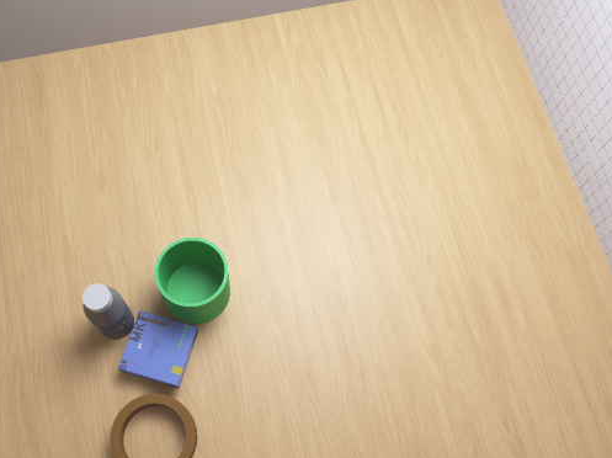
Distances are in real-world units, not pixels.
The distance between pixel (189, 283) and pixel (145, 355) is 11 centimetres.
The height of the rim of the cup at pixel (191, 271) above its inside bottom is 8 centimetres.
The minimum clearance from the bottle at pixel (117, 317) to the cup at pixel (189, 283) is 4 centimetres.
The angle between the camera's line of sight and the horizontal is 67°.
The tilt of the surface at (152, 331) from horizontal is 0°.
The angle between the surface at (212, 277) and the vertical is 89°.
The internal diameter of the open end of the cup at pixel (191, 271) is 8 centimetres.
